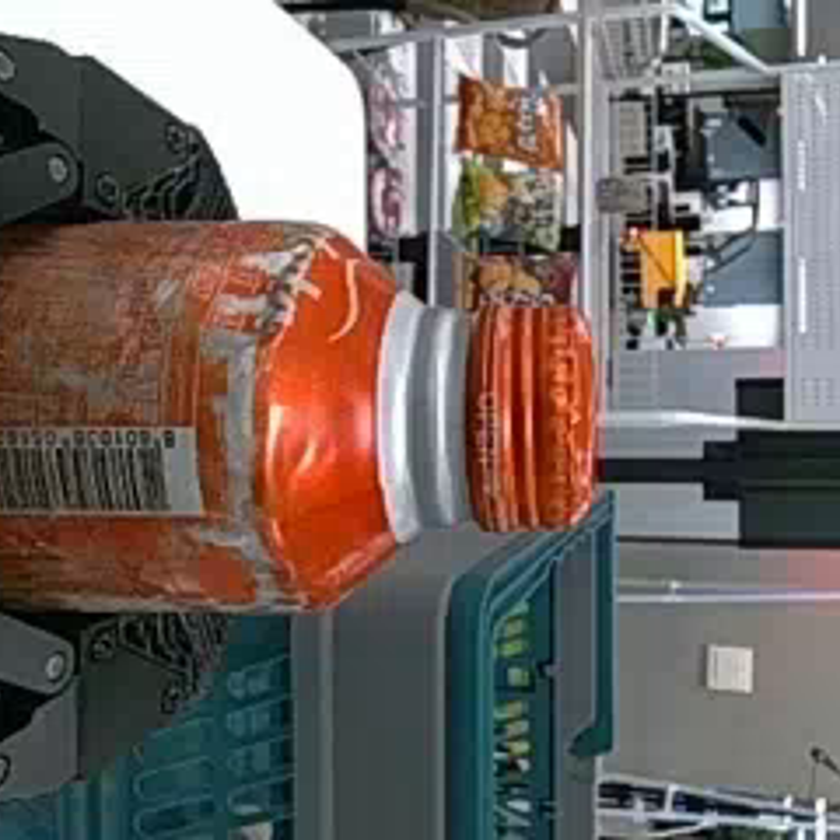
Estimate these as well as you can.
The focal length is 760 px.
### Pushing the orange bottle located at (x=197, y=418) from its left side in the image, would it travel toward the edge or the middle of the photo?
the middle

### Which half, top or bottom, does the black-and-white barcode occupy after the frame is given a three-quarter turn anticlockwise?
top

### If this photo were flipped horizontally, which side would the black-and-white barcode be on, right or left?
right

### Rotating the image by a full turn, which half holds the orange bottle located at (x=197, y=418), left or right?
left

